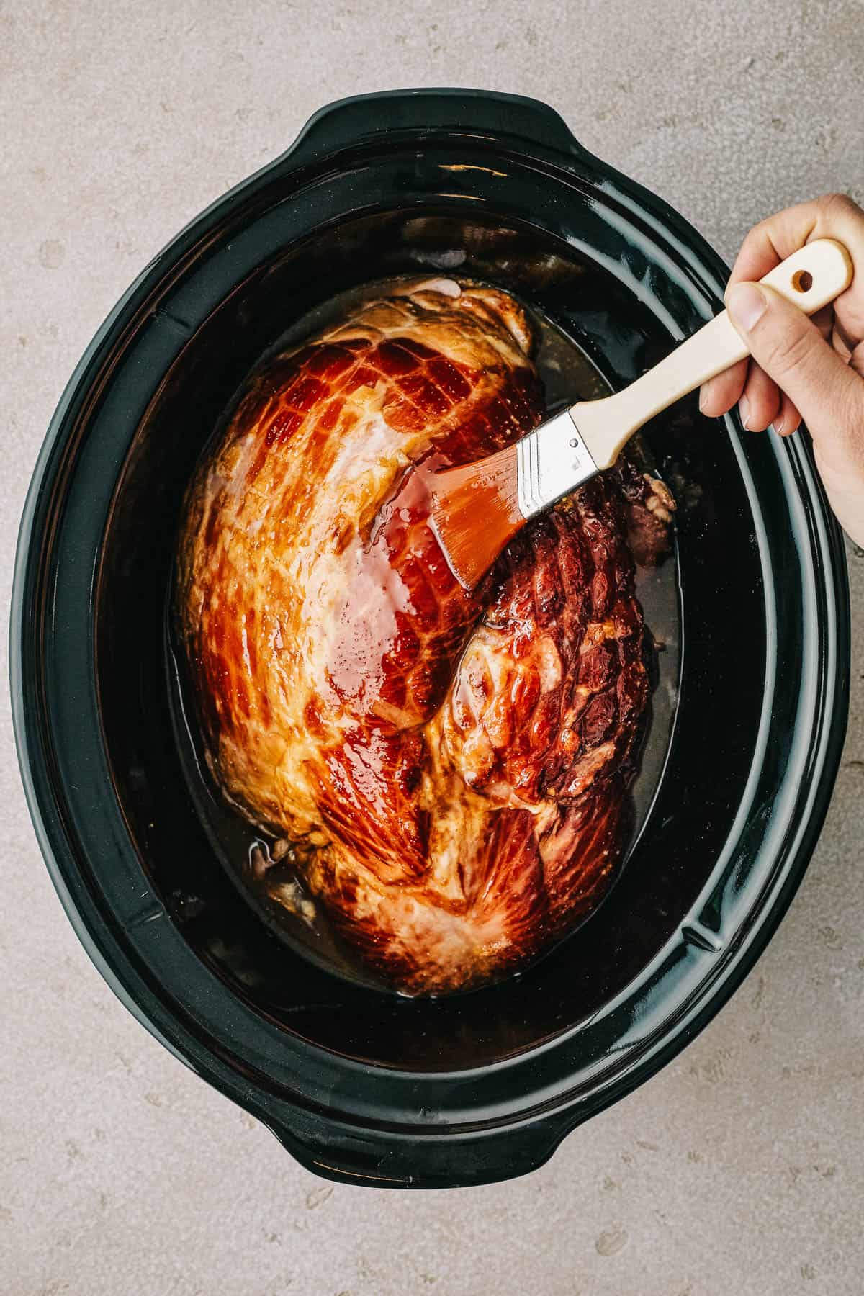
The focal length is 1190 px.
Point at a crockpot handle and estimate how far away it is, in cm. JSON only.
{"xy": [430, 118], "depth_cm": 36.0}
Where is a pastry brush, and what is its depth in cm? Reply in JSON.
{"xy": [603, 425], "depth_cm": 34.0}
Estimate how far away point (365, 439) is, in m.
0.371
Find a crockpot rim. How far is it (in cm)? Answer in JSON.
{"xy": [19, 667], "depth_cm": 35.5}
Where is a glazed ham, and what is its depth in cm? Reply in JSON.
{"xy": [411, 660], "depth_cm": 36.9}
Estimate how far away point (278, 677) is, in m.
0.377
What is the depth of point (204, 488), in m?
0.403
